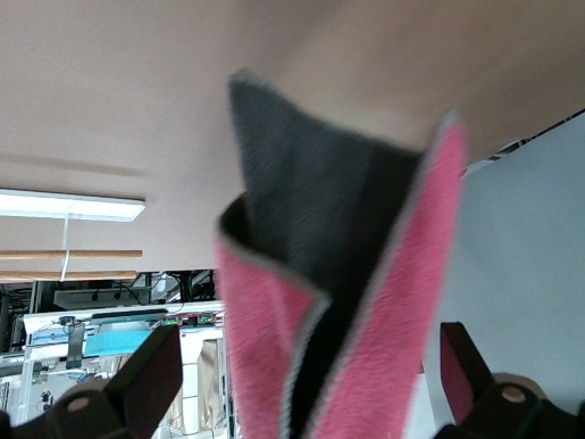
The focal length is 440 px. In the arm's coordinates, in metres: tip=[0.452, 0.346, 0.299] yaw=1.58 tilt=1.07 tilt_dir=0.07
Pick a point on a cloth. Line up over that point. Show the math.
Cloth: pixel (328, 268)
Where the gripper would land: above the picture
Error right in the picture ≈ 0.009 m
Error up in the picture ≈ -0.030 m
Picture right, in the arm's axes = (cos(yaw), sin(yaw)) = (cos(1.58), sin(1.58)) = (-0.009, 1.000)
Picture up, in the arm's axes = (-sin(yaw), cos(yaw)) = (-1.000, -0.009)
Move = error right × picture right + error up × picture up = 0.009 × (-0.009, 1.000) + (-0.030) × (-1.000, -0.009) = (0.030, 0.009) m
Goal = tip + move = (0.452, 0.346) + (0.030, 0.009) = (0.482, 0.355) m
Distance to move = √(0.030² + 0.009²) = 0.031 m
Lined up before moving (within 0.02 m)? 0.031 ≥ 0.02, so no
